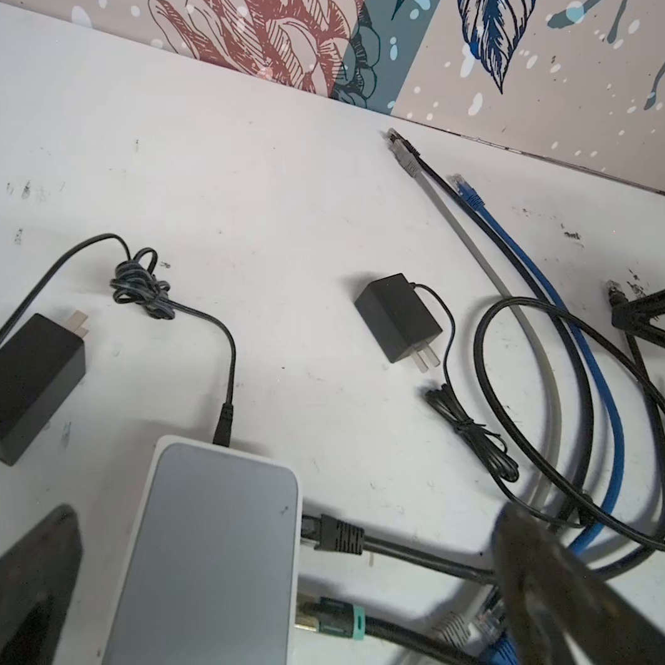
Operator: Tell me how to nudge the arm so it's aiming right at the switch located at (205, 564). Answer in a sentence.
Robot: Lining the jaws up with the switch located at (205, 564) requires a translation of 0.029 m left and 0.080 m down.
Operator: How far does the arm still need to advance before the fingertips are even with the switch located at (205, 564)? Answer in a sentence.
Robot: In the pointing direction, the distance still to close between the jaws and the switch located at (205, 564) is 0.041 m.
